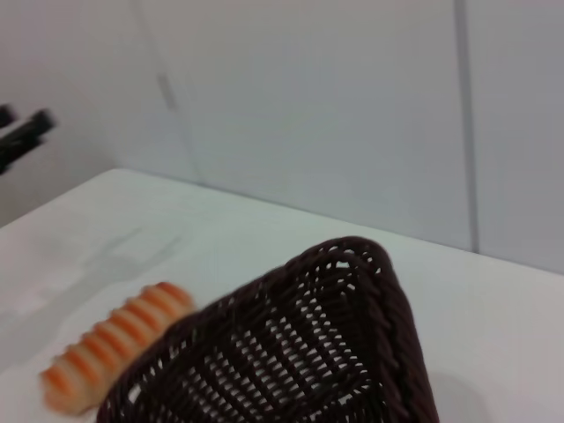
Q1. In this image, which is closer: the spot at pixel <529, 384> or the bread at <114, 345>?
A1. spot at pixel <529, 384>

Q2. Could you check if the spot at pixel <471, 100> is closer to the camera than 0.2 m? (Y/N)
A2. N

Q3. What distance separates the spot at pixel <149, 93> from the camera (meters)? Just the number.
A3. 0.727

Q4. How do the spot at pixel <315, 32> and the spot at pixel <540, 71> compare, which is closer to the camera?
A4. spot at pixel <540, 71>

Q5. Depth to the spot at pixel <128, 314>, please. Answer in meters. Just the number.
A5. 0.500

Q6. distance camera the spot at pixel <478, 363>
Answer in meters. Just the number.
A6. 0.409

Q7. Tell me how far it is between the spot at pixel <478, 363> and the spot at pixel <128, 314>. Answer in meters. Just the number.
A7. 0.308

